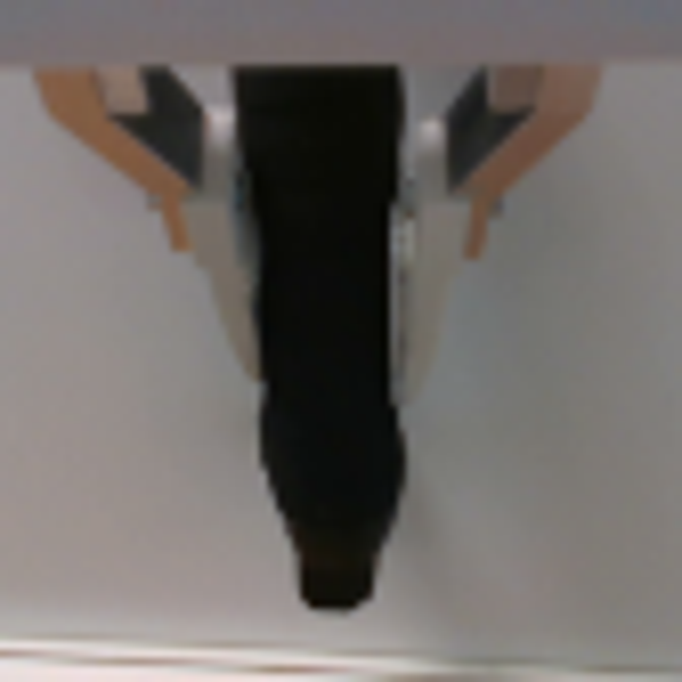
| distance from camera to point (101,255) | 0.319 metres |
| point (556,361) camera range | 0.322 metres |
| point (85,328) depth (from camera) | 0.324 metres |
